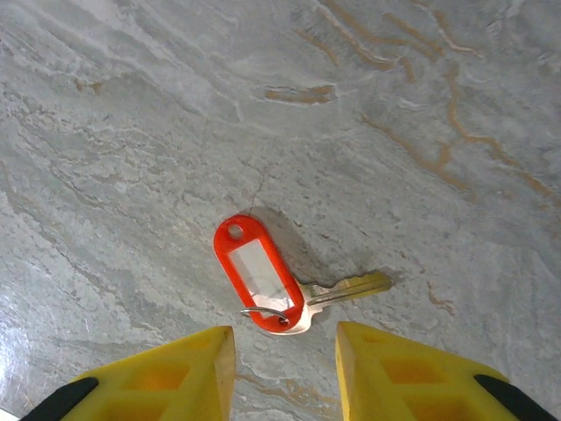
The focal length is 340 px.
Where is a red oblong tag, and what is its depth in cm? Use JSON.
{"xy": [248, 254], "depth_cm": 13.3}
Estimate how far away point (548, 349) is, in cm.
12.3
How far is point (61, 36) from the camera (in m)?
0.126
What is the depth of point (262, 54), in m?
0.117
